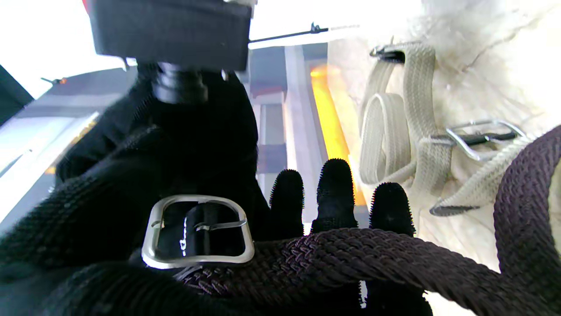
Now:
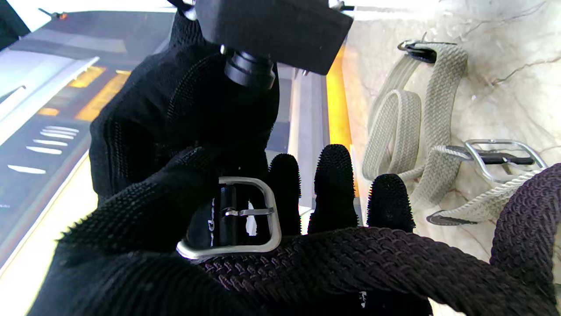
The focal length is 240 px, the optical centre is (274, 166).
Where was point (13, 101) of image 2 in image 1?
[21, 165]
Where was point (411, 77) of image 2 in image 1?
[389, 79]
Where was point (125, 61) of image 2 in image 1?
hidden
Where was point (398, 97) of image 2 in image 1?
[380, 100]
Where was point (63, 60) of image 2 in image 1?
[65, 120]
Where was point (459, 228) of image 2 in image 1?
[465, 216]
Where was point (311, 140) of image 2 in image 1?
[309, 156]
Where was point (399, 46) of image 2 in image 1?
[371, 53]
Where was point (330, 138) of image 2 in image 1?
[327, 151]
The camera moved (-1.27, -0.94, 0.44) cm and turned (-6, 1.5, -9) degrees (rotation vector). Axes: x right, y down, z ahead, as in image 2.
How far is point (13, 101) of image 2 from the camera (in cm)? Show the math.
Same point in image 1: (21, 165)
Lens distortion: too large to triangulate
Depth: about 61.7 cm
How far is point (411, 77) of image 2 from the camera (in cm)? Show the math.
Same point in image 1: (389, 79)
Lens distortion: small
With the camera's turn undone = (389, 79) rotated by (6, -1.5, 9) degrees = (400, 70)
Shift in x = 400 - 411 = -11 px
Pixels from centre = 400 - 274 = 126 px
Depth = (focal length * move right - pixels from centre * move ahead) / shift = (240 * (-1.27) - 126 * 0.44) / (-11) = (-304.8 - 55.44) / (-11) = -360.24 / (-11) = 32.7 cm
